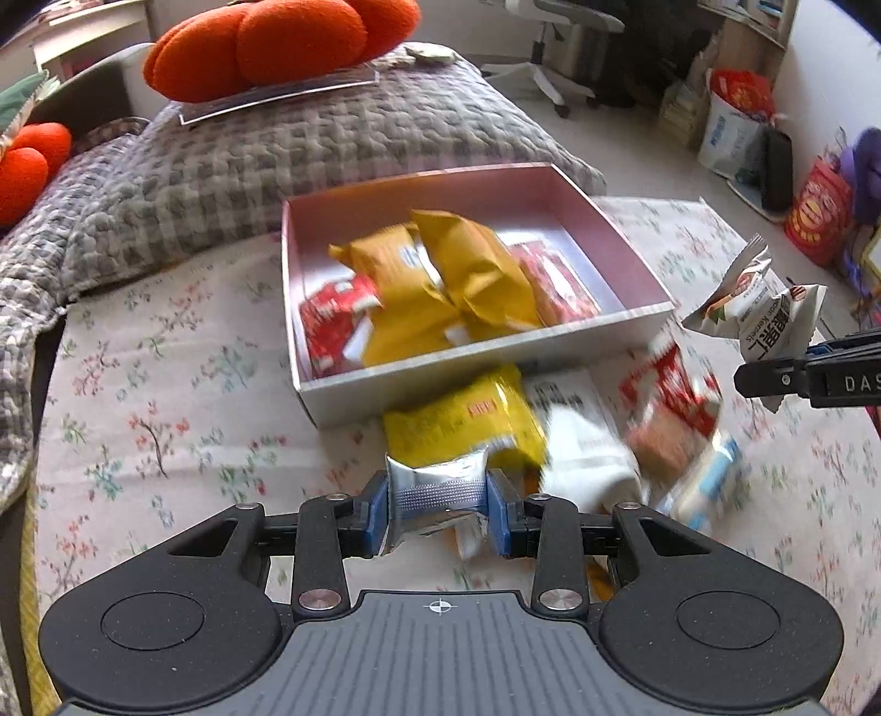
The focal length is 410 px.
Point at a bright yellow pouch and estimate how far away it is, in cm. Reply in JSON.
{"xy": [484, 282], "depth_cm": 24.2}
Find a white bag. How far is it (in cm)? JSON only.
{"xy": [729, 135], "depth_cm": 109.7}
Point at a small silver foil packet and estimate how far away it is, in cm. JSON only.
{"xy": [429, 498], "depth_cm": 13.8}
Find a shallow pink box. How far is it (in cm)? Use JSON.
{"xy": [527, 202], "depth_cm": 37.3}
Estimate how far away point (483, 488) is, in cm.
13.8
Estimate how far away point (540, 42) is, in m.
1.286
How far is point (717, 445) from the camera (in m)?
0.221
